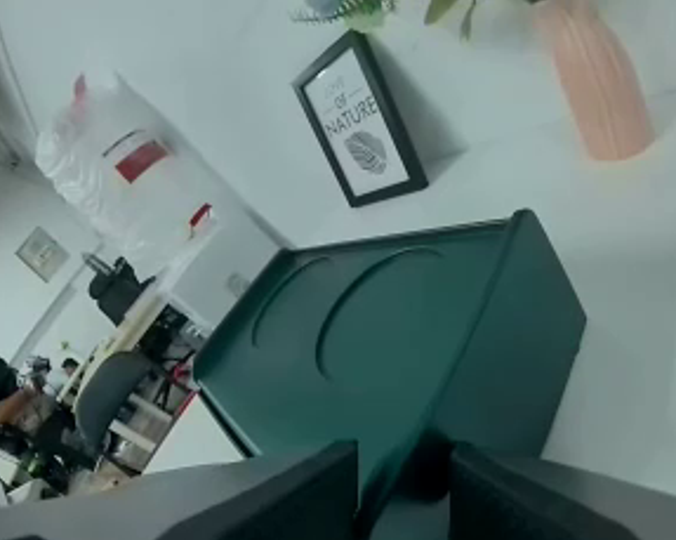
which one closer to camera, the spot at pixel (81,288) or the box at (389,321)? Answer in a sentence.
Between the spot at pixel (81,288) and the box at (389,321), the one closer to the camera is the box at (389,321).

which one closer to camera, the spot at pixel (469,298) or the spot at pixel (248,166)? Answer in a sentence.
Between the spot at pixel (469,298) and the spot at pixel (248,166), the one closer to the camera is the spot at pixel (469,298).

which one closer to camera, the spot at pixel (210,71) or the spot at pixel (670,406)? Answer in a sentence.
Between the spot at pixel (210,71) and the spot at pixel (670,406), the one closer to the camera is the spot at pixel (670,406).

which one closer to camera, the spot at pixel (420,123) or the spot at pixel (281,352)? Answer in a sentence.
Between the spot at pixel (420,123) and the spot at pixel (281,352), the one closer to the camera is the spot at pixel (281,352).

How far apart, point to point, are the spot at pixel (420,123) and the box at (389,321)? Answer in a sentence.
Going straight from the spot at pixel (420,123) to the box at (389,321) covers 34.5 cm.

